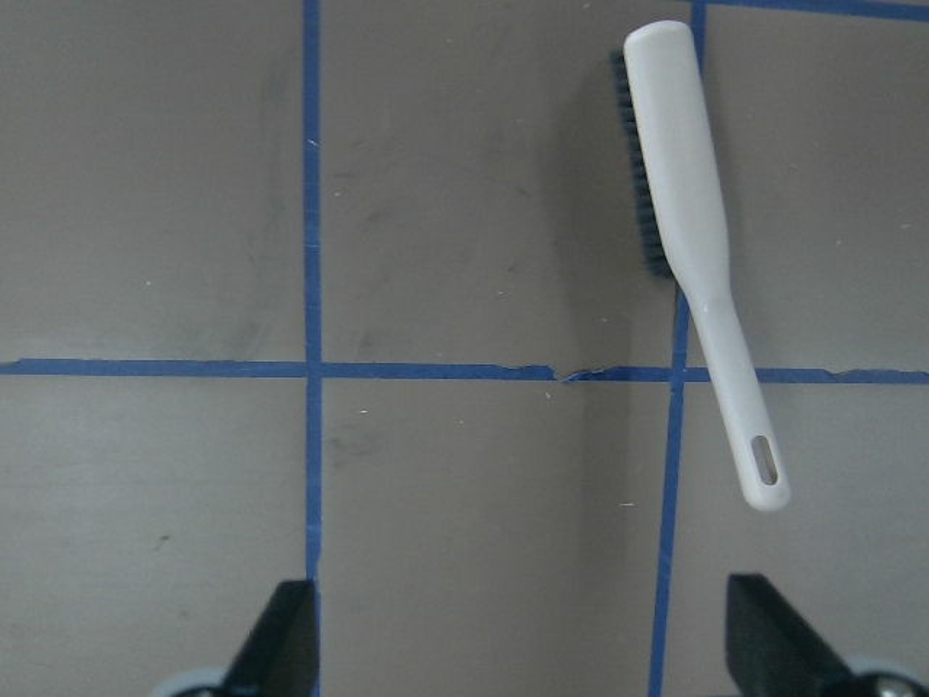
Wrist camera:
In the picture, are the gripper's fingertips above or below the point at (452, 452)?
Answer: The gripper's fingertips appear below the point at (452, 452) in the picture.
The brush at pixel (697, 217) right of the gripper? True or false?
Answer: true
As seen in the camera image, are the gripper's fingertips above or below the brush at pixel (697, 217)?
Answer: The gripper's fingertips appear below the brush at pixel (697, 217) in the camera image.
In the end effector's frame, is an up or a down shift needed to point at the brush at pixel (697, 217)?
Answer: Move up.
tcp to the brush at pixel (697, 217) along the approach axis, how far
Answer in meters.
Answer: Roughly 0.230 m ahead of the tips.
